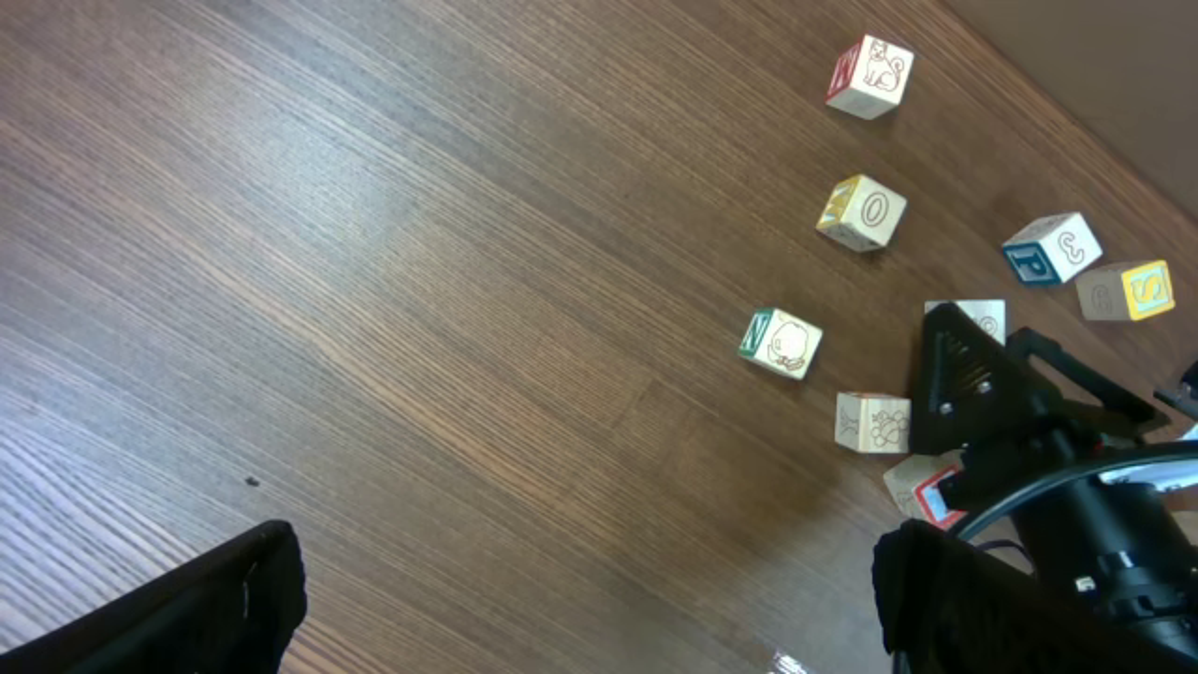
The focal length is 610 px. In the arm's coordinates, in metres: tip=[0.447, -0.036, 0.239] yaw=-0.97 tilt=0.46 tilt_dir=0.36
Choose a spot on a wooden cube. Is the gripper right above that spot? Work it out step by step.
Wooden cube: at (779, 343)
Where the gripper would land: (545, 391)
Gap right in the picture ≈ 0.124 m
Gap up in the picture ≈ 0.029 m
Picture right, in the arm's axes = (cos(yaw), sin(yaw)) = (cos(-0.97), sin(-0.97)) = (0.565, -0.825)
Picture up, in the arm's axes = (-sin(yaw), cos(yaw)) = (0.825, 0.565)
Move = gap right * picture right + gap up * picture up = 0.124 * (0.565, -0.825) + 0.029 * (0.825, 0.565) = (0.094, -0.086) m
New position = tip + move = (0.447, -0.036) + (0.094, -0.086) = (0.541, -0.122) m
Length of the move = sqrt(0.094^2 + (-0.086)^2) = 0.127 m
Lined up (within 0.02 m)? 0.127 >= 0.02, so no
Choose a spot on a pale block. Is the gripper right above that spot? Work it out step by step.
Pale block: at (871, 75)
Where the gripper would land: (545, 391)
Gap right in the picture ≈ 0.174 m
Gap up in the picture ≈ 0.176 m
Picture right, in the arm's axes = (cos(yaw), sin(yaw)) = (cos(-0.97), sin(-0.97)) = (0.565, -0.825)
Picture up, in the arm's axes = (-sin(yaw), cos(yaw)) = (0.825, 0.565)
Move = gap right * picture right + gap up * picture up = 0.174 * (0.565, -0.825) + 0.176 * (0.825, 0.565) = (0.244, -0.044) m
New position = tip + move = (0.447, -0.036) + (0.244, -0.044) = (0.691, -0.080) m
Length of the move = sqrt(0.244^2 + (-0.044)^2) = 0.248 m
Lined up (within 0.02 m)? 0.248 >= 0.02, so no
